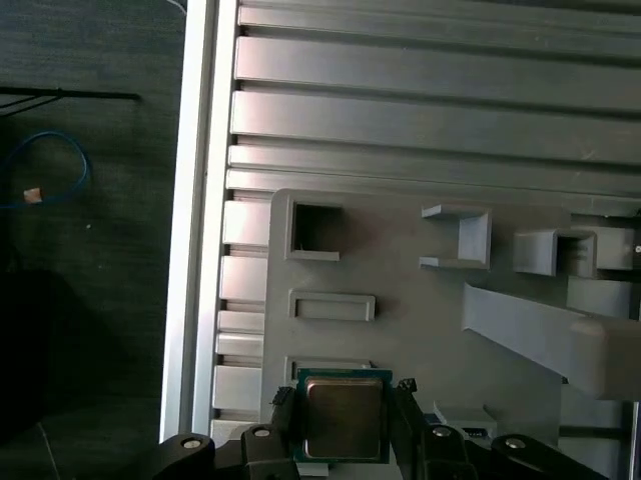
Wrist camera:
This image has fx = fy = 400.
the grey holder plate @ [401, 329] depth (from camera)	11.2 inches.
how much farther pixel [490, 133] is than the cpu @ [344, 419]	5.5 inches.
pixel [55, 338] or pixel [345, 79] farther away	Pixel [55, 338].
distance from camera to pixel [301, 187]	11.4 inches.
